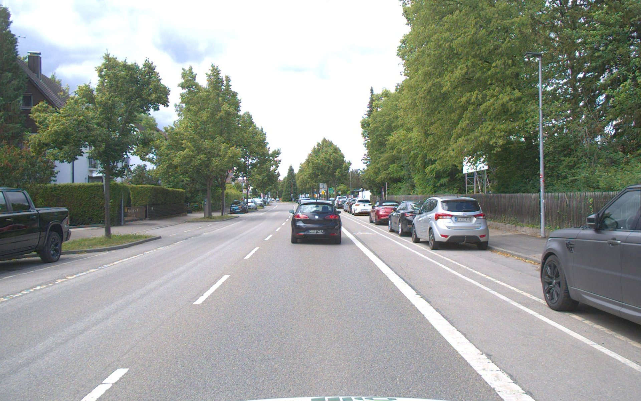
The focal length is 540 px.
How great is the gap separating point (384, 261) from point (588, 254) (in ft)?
22.1

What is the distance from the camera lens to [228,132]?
133ft

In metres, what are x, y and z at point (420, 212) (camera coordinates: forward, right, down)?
(18.90, 3.34, 0.50)

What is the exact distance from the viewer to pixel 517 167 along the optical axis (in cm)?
2306

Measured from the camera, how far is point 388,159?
56.7 meters

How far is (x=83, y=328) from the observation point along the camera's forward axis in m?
6.56

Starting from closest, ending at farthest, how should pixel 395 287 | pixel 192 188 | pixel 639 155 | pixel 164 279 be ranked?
1. pixel 395 287
2. pixel 164 279
3. pixel 639 155
4. pixel 192 188

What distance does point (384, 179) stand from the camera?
56034 mm

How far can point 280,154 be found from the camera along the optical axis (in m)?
70.2

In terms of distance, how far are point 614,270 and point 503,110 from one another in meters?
16.7

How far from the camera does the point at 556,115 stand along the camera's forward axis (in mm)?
18047

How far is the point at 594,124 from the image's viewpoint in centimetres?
1775

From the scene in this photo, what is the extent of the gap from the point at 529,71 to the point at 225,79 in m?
24.5

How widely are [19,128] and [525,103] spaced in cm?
2808

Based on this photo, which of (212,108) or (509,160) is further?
(212,108)

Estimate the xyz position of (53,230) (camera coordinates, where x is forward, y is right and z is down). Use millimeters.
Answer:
(15034, -7582, 886)

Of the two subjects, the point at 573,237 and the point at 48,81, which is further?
the point at 48,81

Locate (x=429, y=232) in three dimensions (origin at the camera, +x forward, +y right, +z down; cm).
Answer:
(1732, 333, 109)

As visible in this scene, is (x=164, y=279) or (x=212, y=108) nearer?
(x=164, y=279)

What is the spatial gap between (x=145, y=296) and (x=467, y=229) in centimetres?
1051

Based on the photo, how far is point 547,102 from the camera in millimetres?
21166

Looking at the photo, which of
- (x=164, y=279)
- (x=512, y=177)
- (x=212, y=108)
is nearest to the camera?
(x=164, y=279)

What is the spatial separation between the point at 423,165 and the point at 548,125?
18.2 meters
